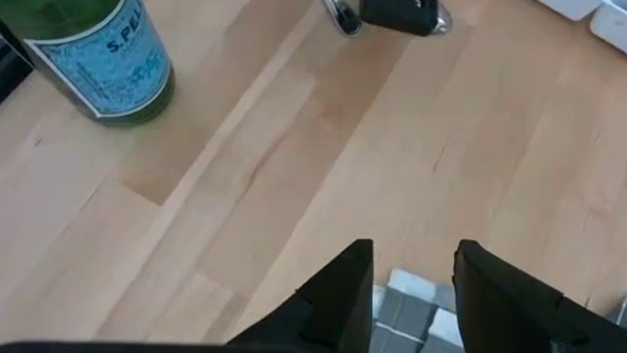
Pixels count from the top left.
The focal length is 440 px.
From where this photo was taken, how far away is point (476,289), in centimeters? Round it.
8 cm

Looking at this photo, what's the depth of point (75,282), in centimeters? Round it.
32 cm

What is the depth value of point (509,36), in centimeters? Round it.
41 cm

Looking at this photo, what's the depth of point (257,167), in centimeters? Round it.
35 cm

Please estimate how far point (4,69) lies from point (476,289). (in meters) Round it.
0.39 m

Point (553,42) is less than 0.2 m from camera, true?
no

